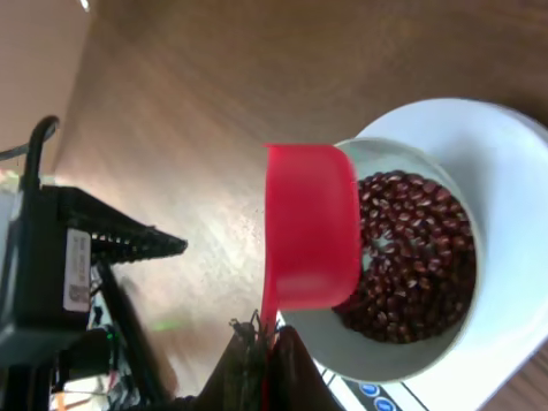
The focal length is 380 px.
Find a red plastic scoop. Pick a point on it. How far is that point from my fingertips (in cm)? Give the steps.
Where the fingertips would meet: at (272, 343), depth ≈ 9.5 cm
Red plastic scoop: at (310, 230), depth ≈ 10.5 cm
Ahead = object depth - fingertip depth = 10.5 - 9.5 = 1.0 cm
Right of the fingertips ≈ 1.1 cm
Down from the fingertips ≈ -2.8 cm
Straight-line distance = √(ahead² + right² + down²) = √(1.0² + 1.1² + (-2.8)²) = 3.2 cm
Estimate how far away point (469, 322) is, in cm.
14.6
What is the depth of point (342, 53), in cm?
30.7
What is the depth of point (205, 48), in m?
0.458
